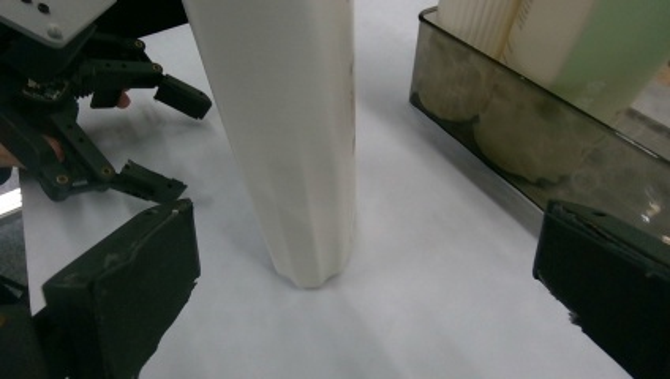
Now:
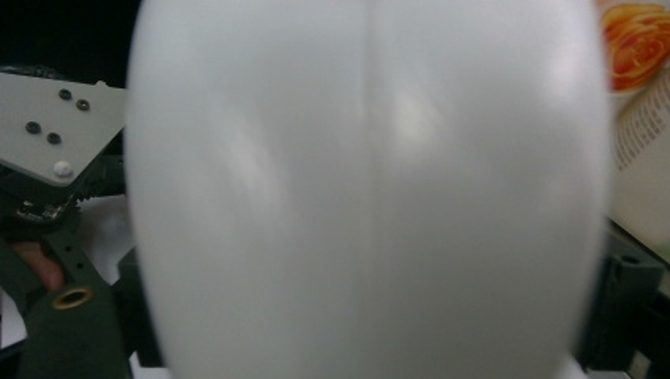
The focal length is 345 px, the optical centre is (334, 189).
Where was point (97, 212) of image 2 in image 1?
[98, 133]
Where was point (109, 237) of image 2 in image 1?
[111, 151]
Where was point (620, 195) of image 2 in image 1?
[519, 44]
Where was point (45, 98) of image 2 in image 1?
out of view
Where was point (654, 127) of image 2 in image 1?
out of view
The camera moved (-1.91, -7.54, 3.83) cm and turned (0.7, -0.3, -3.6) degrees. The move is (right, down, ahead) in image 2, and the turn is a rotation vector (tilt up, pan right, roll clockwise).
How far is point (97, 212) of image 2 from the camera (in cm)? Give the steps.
In image 1: (98, 133)
Lens distortion: small
Corrected for the turn = (98, 133) rotated by (-0.7, 0.3, 3.6) degrees = (105, 123)
Disparity in y = 123 − 212 = -89 px
Pixels from centre = 123 − 189 = -66 px
Depth = (focal length × move down − pixels from centre × move ahead) ÷ disparity = (345 × (-7.54) − (-66) × 3.83) ÷ (-89) = (-2601.3 − (-252.78)) ÷ (-89) = -2348.52 ÷ (-89) = 26.4 cm
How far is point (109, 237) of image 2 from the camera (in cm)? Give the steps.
In image 1: (111, 151)
Lens distortion: small
Corrected for the turn = (111, 151) rotated by (-0.7, 0.3, 3.6) degrees = (117, 142)
Disparity in y = 142 − 237 = -95 px
Pixels from centre = 142 − 189 = -47 px
Depth = (focal length × move down − pixels from centre × move ahead) ÷ disparity = (345 × (-7.54) − (-47) × 3.83) ÷ (-95) = (-2601.3 − (-180.01)) ÷ (-95) = -2421.29 ÷ (-95) = 25.5 cm
